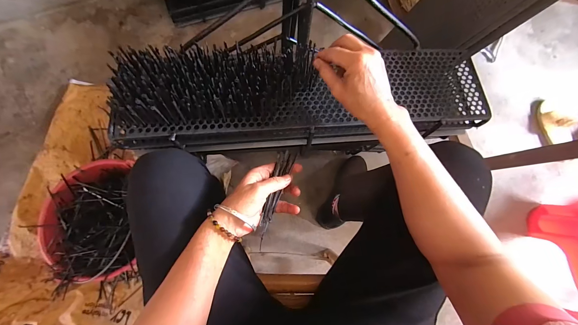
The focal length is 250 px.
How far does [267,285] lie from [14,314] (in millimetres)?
705

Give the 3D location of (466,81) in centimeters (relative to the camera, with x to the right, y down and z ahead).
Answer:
(31.7, -14.5, 43.8)

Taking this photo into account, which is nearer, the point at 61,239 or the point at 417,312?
the point at 417,312

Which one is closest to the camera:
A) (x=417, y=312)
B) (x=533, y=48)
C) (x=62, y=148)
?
(x=417, y=312)

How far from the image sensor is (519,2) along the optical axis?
0.430 metres

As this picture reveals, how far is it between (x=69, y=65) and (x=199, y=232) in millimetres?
916

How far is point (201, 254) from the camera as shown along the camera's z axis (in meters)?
0.302

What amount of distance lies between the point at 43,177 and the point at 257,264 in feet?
2.245

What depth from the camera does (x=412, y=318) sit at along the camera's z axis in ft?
1.222

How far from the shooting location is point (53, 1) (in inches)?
31.98

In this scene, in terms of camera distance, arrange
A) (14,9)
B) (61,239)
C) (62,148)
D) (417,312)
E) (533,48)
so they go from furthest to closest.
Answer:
(533,48), (14,9), (62,148), (61,239), (417,312)

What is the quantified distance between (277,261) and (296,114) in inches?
21.50

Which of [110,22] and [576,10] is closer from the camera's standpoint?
[110,22]

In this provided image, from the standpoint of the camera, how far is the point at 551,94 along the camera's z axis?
917mm

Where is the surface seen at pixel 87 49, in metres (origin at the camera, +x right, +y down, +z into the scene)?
(-0.685, -0.386, 0.835)

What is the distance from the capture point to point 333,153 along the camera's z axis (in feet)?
2.628

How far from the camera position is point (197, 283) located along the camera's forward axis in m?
0.297

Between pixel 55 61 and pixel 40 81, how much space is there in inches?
3.30

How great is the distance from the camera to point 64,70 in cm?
82.5

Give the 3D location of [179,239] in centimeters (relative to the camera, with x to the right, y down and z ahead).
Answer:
(-14.5, 10.2, 32.4)

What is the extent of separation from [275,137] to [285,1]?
20.9cm

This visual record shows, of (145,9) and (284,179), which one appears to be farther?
(145,9)

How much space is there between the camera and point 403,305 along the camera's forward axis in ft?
1.231
